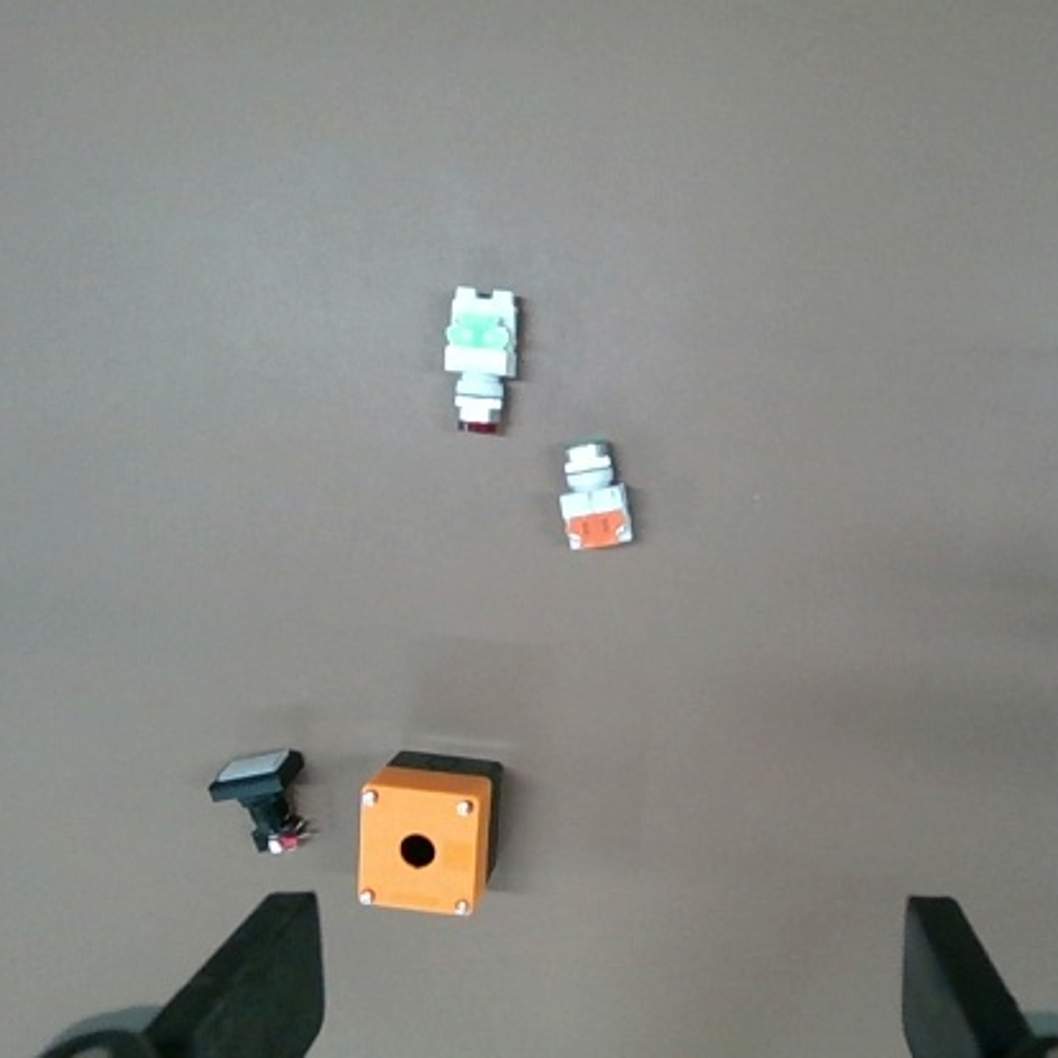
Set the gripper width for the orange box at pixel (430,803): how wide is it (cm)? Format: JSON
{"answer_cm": 7.9}
